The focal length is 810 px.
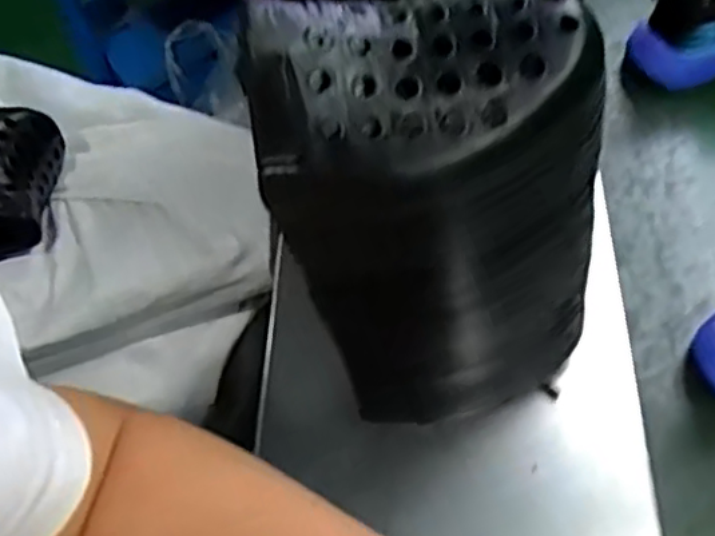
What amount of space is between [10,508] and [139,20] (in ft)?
4.09

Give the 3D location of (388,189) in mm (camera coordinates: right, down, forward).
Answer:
(13, -32, 329)

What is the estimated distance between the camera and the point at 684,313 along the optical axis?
56.4 cm

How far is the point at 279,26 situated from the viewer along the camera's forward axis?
1.010 feet

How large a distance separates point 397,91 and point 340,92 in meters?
0.02

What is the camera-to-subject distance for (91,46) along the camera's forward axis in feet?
4.79

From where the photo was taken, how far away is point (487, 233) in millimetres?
361

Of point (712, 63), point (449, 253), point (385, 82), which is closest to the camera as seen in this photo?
point (385, 82)

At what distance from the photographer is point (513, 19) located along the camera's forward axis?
1.051 ft

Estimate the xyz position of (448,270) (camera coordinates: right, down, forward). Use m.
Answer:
(0.042, 0.001, 0.377)

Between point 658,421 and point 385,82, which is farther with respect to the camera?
point 658,421

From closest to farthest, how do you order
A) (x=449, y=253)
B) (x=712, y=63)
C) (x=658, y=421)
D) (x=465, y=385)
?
(x=449, y=253), (x=465, y=385), (x=658, y=421), (x=712, y=63)

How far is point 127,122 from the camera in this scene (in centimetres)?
71.0

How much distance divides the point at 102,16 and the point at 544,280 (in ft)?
3.94

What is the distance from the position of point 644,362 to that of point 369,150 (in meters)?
0.31

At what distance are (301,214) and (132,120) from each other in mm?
426

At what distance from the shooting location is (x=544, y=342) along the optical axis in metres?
0.47

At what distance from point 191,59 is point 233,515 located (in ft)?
4.22

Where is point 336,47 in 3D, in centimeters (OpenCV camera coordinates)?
(-0.8, -8.6, 31.3)

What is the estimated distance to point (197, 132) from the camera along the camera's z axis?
0.66 meters

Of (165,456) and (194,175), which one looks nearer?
(165,456)

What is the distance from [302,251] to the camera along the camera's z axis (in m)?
0.36
